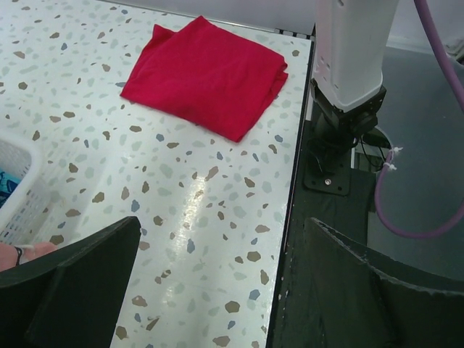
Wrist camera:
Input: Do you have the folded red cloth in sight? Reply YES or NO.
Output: YES.
